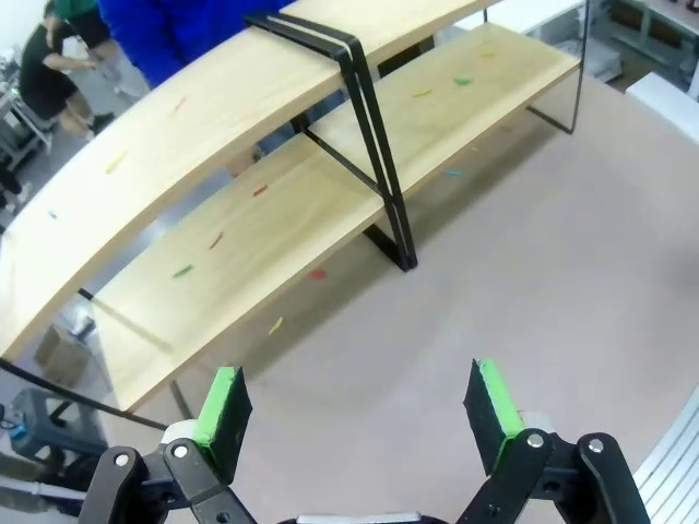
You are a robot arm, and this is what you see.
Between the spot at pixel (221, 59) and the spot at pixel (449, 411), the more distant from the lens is the spot at pixel (449, 411).
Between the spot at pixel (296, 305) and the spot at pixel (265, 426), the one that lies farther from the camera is the spot at pixel (296, 305).
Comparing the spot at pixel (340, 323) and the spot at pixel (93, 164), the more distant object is the spot at pixel (340, 323).
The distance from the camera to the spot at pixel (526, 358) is 19 in.
